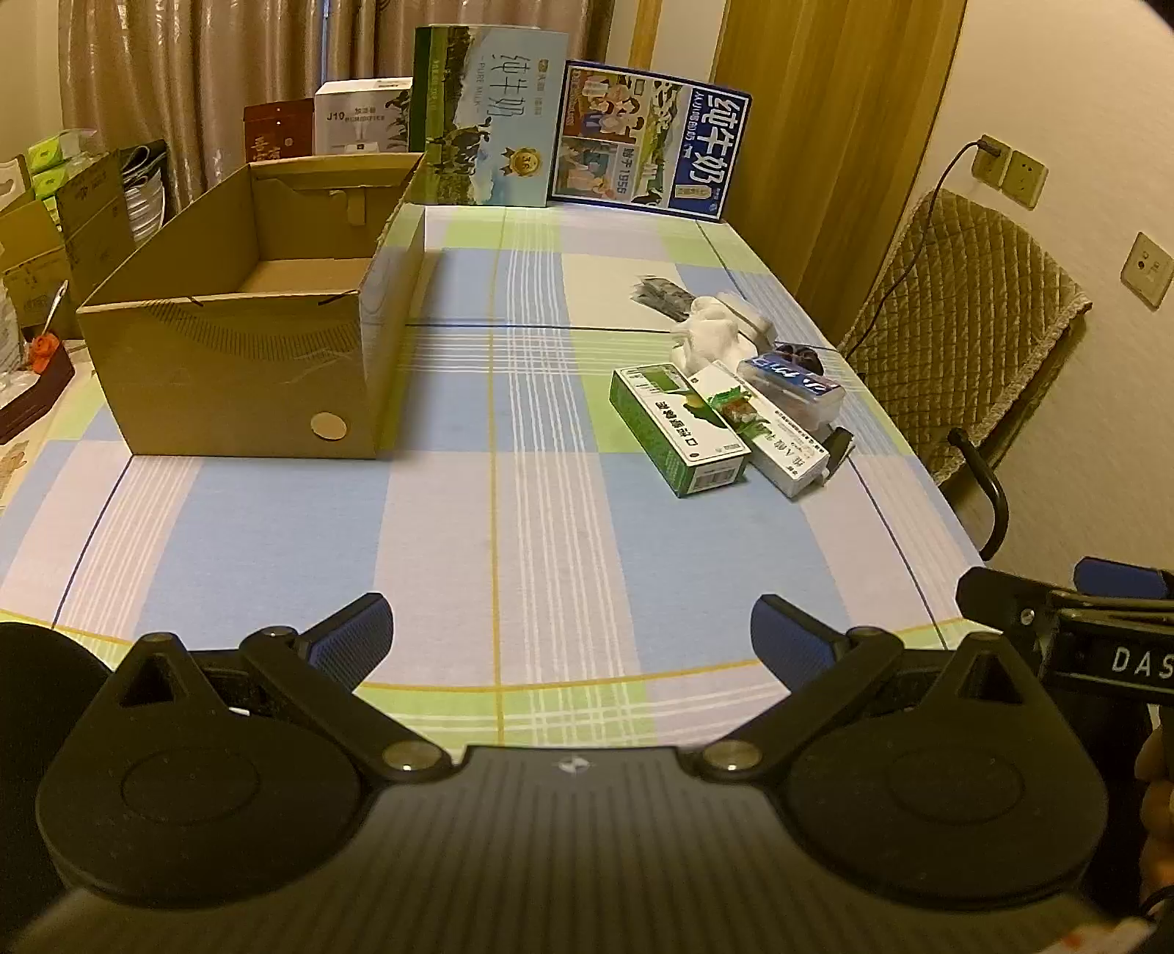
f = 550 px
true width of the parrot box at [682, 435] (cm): 6.0
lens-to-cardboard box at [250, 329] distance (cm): 27.4
